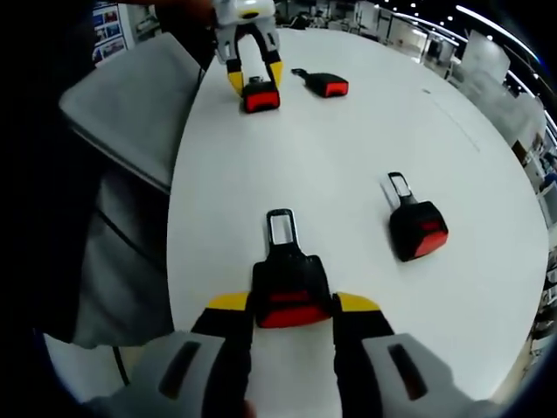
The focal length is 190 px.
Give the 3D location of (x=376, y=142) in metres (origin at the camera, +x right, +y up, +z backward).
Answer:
(0.123, 0.085, -0.201)

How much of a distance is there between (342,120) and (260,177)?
0.15m

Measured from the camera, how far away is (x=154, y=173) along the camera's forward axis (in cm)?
18.3

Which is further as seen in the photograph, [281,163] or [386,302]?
[281,163]

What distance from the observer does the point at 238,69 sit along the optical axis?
0.702 feet

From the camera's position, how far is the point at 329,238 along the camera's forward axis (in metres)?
0.15

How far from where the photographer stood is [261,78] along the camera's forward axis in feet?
1.00

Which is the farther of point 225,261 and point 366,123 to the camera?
point 366,123

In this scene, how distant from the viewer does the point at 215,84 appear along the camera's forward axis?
0.32 m

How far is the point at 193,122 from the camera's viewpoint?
24.1 centimetres

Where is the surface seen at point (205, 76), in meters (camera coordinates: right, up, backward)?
(-0.187, 0.338, -0.356)

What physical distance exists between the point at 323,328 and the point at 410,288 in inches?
3.26

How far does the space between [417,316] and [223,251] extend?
17.9 centimetres

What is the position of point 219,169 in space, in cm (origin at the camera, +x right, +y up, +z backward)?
(-6.3, 4.3, -18.8)

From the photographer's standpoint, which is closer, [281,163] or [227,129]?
[281,163]

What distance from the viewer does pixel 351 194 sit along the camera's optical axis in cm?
16.6

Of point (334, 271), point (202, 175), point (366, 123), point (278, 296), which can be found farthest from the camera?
point (366, 123)

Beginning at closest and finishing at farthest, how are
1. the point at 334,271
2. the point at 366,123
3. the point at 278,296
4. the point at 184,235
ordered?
1. the point at 278,296
2. the point at 334,271
3. the point at 184,235
4. the point at 366,123

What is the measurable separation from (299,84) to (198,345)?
0.37 metres

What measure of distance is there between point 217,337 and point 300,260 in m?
0.08

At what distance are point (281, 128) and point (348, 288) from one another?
192mm

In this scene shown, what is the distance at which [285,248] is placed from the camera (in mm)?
133

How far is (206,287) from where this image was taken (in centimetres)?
13.1
